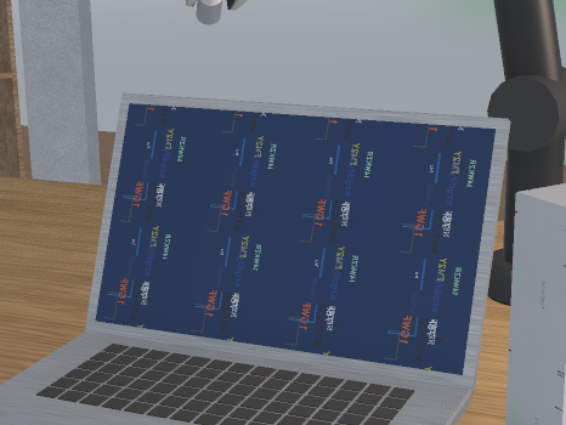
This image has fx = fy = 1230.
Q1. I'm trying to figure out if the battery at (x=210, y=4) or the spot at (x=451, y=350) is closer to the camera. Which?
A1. the spot at (x=451, y=350)

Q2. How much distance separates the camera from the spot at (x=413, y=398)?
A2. 906 mm

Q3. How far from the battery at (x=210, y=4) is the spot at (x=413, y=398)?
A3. 533 mm

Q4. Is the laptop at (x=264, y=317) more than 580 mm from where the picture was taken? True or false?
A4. true

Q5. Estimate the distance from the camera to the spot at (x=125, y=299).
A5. 1042 mm

